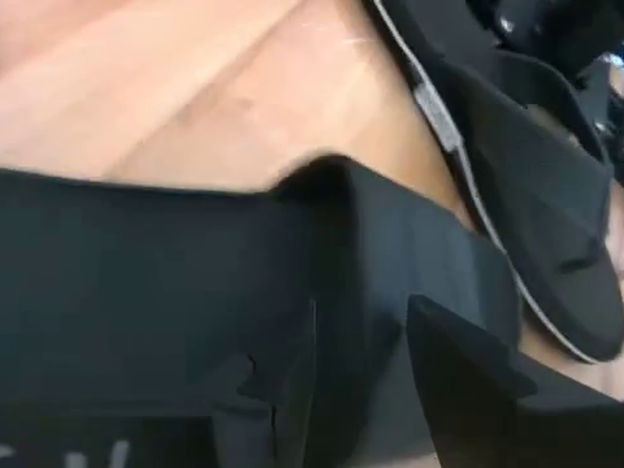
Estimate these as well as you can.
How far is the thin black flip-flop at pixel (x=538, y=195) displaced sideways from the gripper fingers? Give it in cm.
9.4 cm right, approximately.

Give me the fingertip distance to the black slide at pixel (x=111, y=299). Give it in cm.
Close to 7.6 cm.

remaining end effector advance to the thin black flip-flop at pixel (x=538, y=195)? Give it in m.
About 0.109 m.

